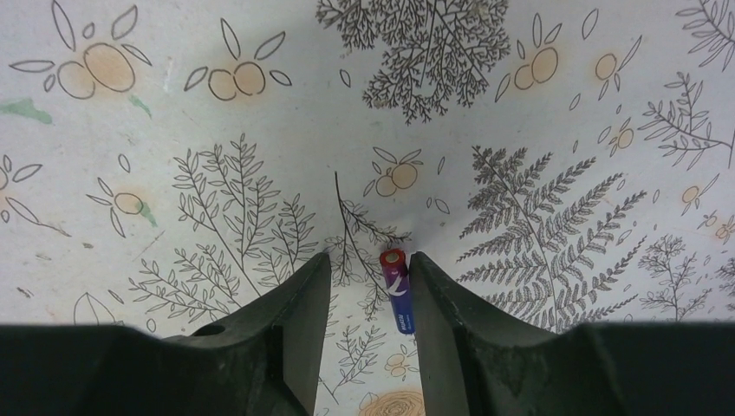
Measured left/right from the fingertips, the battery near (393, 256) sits 1.0 cm to the right.
